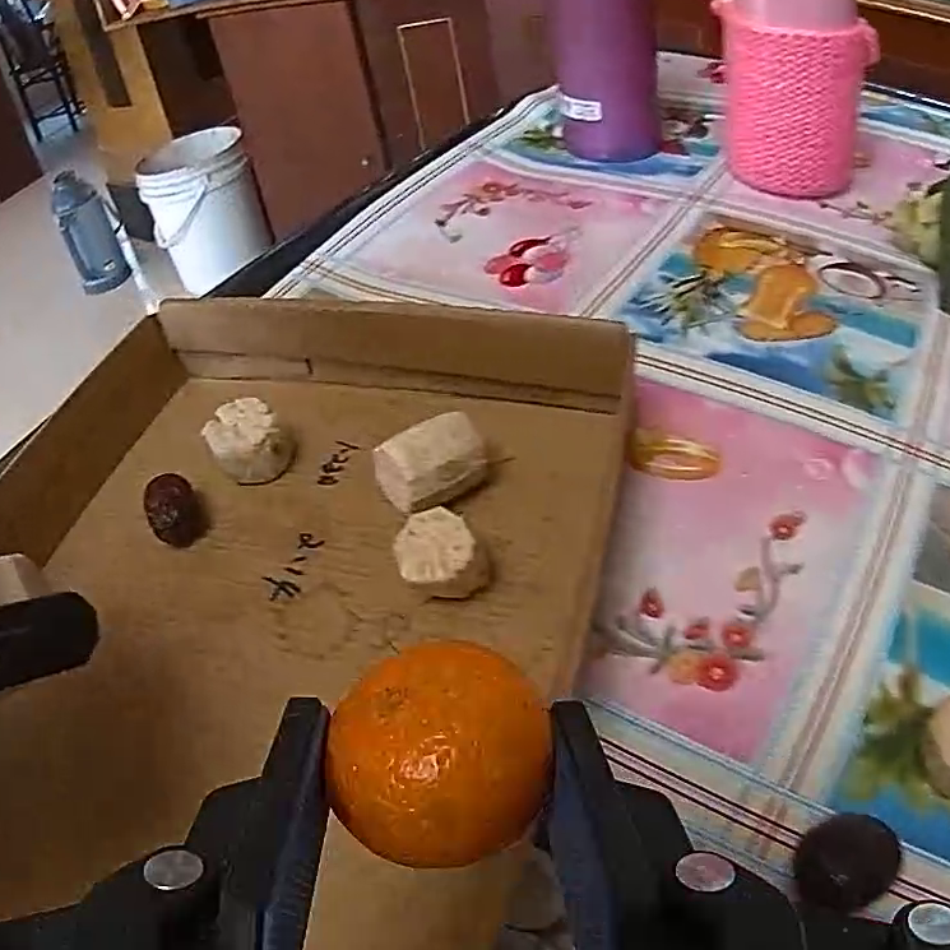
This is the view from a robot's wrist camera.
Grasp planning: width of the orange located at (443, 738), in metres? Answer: 0.033
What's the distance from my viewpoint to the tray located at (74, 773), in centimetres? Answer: 21.0
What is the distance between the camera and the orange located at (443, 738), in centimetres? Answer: 10.7
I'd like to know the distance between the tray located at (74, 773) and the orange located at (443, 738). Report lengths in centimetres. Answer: 15.7
